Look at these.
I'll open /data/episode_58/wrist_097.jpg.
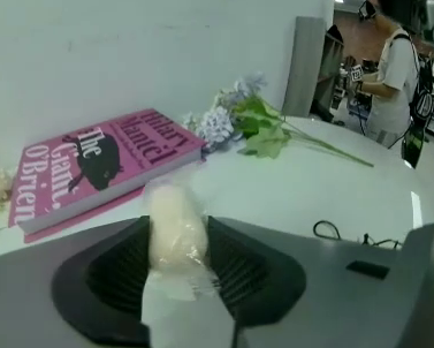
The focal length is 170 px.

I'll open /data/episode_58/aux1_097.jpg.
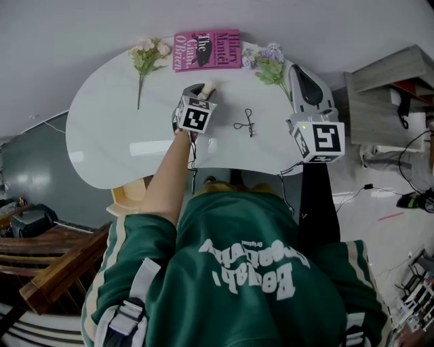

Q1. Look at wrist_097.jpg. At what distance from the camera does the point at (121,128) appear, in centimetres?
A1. 23.0 cm

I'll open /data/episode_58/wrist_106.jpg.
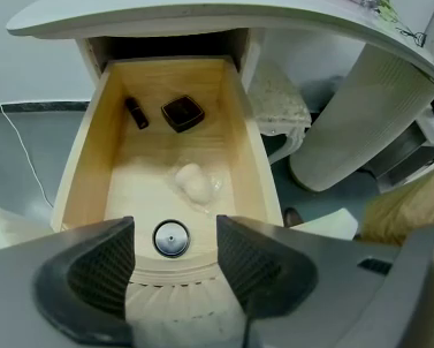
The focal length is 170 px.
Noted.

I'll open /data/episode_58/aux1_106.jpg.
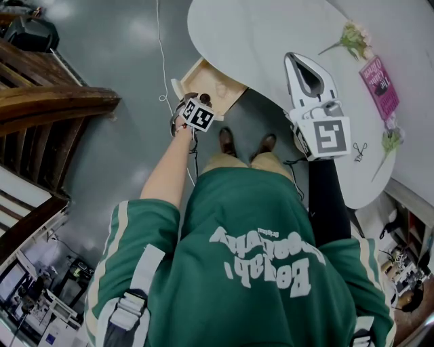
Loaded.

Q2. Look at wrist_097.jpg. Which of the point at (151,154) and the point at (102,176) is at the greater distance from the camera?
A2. the point at (151,154)

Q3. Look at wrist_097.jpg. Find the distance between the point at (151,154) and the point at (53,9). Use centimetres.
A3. 25.5 cm

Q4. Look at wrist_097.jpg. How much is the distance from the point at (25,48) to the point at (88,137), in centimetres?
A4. 16.4 cm

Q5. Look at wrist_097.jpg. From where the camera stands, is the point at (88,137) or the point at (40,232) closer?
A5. the point at (40,232)

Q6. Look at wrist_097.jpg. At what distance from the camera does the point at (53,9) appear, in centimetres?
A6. 9.6 cm

